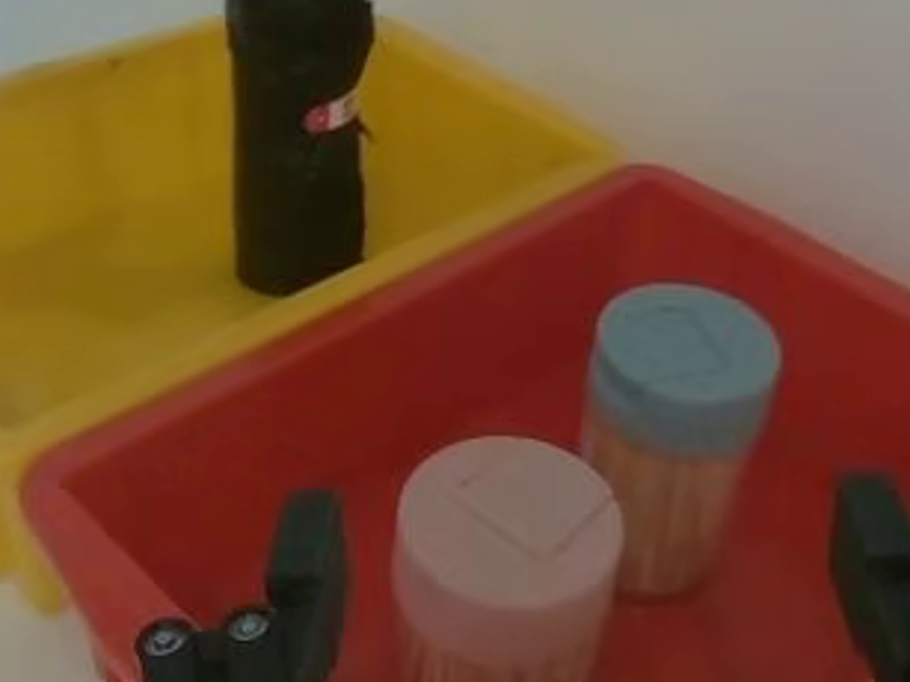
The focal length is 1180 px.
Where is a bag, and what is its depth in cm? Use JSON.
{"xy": [291, 60], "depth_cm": 38.1}
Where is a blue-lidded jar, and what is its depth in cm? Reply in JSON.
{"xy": [680, 386], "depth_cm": 29.8}
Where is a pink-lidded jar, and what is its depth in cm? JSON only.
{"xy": [508, 564], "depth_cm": 24.5}
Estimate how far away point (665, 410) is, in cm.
29.7
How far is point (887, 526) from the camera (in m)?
0.159
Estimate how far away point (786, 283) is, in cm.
38.1
